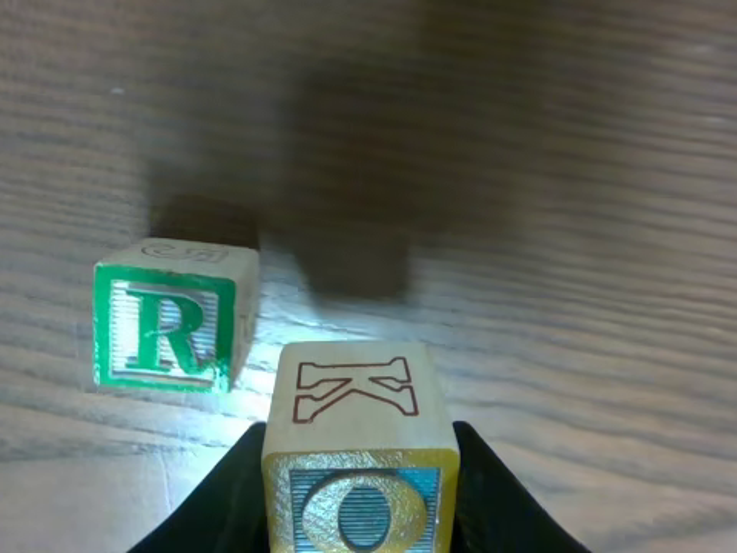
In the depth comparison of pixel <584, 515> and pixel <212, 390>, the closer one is pixel <212, 390>.
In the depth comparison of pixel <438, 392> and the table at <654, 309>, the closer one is pixel <438, 392>.
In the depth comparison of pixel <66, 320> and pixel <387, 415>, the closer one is pixel <387, 415>.
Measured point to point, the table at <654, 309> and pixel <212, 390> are 12 cm apart.
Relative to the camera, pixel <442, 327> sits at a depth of 14 cm.
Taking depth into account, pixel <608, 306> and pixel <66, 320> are 15 cm apart.
